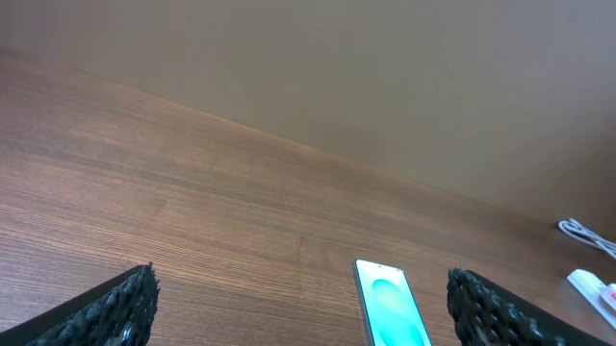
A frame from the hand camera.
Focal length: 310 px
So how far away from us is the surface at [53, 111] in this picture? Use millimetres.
421 mm.
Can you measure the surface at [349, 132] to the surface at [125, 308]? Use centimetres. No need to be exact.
It's about 58 cm.
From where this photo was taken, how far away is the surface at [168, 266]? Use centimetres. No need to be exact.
Approximately 29 cm.
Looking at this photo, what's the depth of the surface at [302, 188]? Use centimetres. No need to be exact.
Roughly 49 cm.
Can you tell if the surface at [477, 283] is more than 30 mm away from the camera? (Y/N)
Y
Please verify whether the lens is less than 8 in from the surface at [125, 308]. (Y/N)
Y
